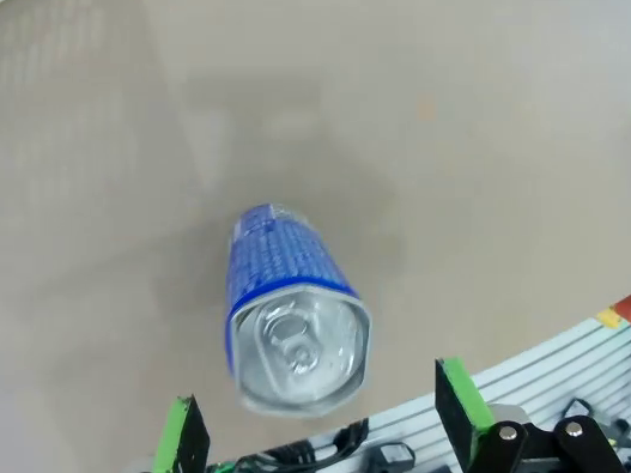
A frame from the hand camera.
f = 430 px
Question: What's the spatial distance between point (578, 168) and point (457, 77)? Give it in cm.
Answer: Close to 13.0 centimeters.

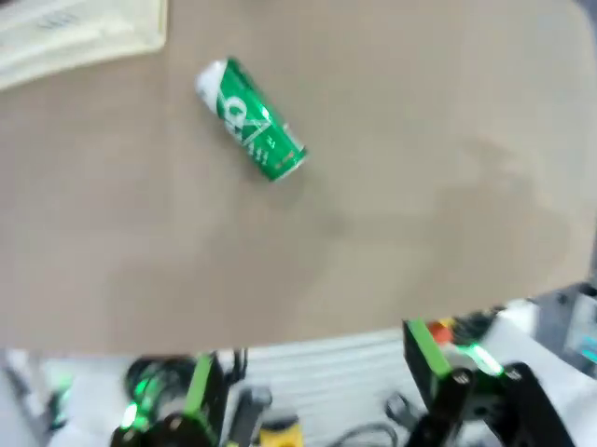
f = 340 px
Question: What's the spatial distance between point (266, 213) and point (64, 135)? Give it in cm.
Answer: Close to 27.1 centimeters.

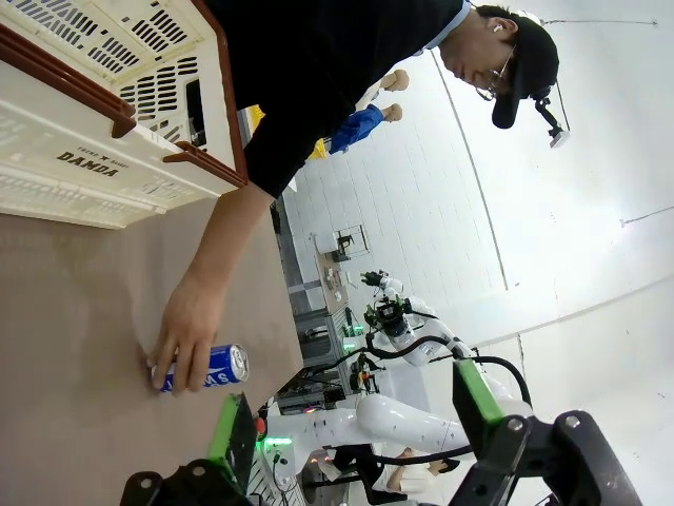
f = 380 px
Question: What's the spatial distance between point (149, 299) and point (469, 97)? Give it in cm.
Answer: Close to 473.1 centimeters.

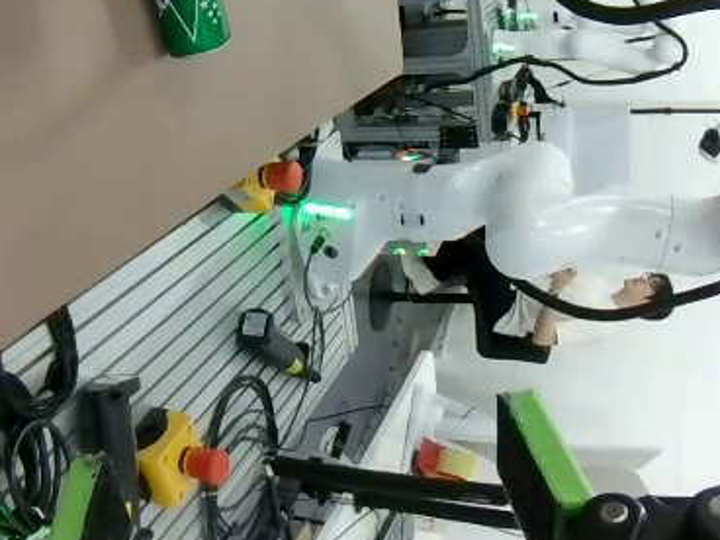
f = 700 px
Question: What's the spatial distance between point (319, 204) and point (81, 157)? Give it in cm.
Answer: Close to 62.6 centimeters.

